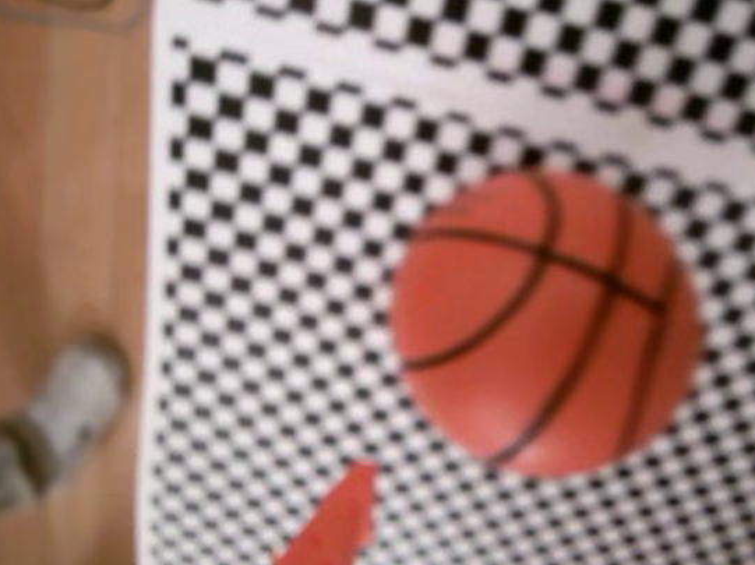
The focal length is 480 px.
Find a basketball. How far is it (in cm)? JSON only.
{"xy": [547, 329], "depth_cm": 7.3}
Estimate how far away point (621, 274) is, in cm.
7.5
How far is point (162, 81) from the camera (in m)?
0.114
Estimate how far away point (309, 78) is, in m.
0.114
